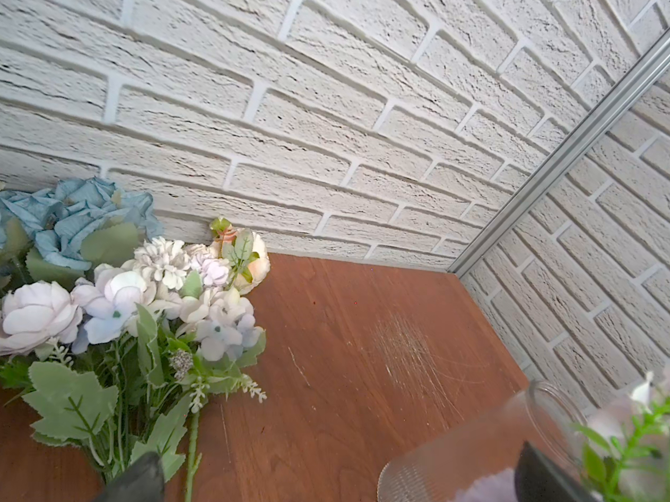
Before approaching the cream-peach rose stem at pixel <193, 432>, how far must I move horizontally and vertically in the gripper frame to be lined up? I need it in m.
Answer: The sideways and vertical offset from the gripper's axis to the cream-peach rose stem at pixel <193, 432> is 0.125 m to the left and 0.172 m down.
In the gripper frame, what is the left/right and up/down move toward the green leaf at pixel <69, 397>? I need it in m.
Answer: Aligning the claw with the green leaf at pixel <69, 397> in the gripper's own frame takes 0.170 m to the left and 0.085 m down.
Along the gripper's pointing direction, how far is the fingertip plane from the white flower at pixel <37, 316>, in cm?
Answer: 12.0 cm more.
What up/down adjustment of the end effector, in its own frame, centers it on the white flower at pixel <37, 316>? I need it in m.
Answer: The up/down offset of the white flower at pixel <37, 316> from the tool axis, in gripper coordinates, is 0.036 m down.
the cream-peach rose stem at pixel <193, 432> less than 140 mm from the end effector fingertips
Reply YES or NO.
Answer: NO
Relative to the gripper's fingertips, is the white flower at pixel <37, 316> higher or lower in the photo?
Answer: The white flower at pixel <37, 316> is higher in the photo.
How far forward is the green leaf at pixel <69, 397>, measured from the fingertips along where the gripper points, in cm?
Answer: 10.6 cm forward.
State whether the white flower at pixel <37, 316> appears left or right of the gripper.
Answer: Left.
